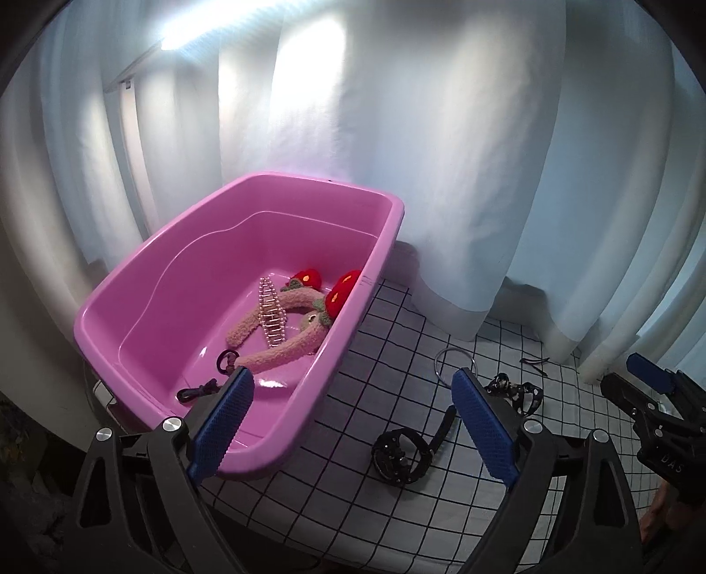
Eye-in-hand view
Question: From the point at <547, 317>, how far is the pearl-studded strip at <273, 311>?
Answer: Approx. 464 mm

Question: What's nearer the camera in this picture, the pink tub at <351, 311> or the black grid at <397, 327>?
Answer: The pink tub

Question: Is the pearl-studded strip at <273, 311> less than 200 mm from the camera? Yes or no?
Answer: No

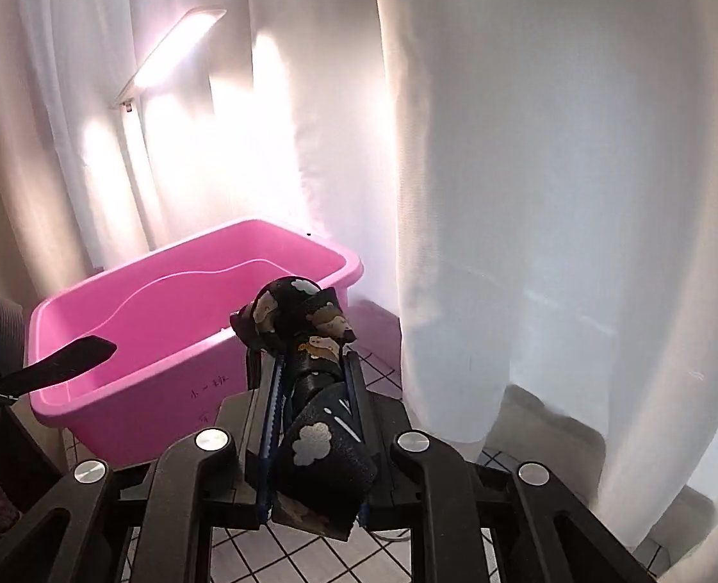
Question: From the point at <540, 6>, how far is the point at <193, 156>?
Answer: Approx. 579 mm

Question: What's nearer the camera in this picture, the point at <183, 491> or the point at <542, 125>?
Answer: The point at <183, 491>

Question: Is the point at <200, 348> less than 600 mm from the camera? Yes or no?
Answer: Yes

